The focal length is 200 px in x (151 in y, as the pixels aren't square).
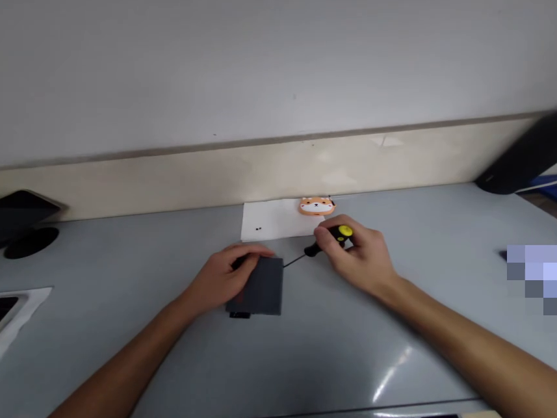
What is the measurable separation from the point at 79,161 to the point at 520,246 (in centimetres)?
74.2

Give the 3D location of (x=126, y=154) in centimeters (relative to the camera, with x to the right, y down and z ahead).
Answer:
(-25.3, -12.0, 33.2)

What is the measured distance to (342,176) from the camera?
0.41m

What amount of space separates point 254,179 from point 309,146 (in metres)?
0.13

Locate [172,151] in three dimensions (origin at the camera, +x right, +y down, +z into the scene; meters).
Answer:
(-0.174, -0.126, 0.327)

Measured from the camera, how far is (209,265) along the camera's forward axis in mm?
298

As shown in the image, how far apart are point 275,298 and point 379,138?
0.38 m

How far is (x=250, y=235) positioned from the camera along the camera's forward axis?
15.47 inches

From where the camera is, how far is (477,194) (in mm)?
421

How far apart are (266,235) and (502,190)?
50.2cm

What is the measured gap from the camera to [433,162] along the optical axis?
390mm

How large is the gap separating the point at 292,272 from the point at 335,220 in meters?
0.15

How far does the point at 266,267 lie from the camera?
0.32 meters

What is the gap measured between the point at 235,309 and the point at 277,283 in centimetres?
7.0

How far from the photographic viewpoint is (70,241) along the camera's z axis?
431 millimetres

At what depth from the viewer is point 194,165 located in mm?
385

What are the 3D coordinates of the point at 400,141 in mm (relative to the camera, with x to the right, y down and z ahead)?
(215, -157, 346)

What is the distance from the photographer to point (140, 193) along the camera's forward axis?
1.423 ft
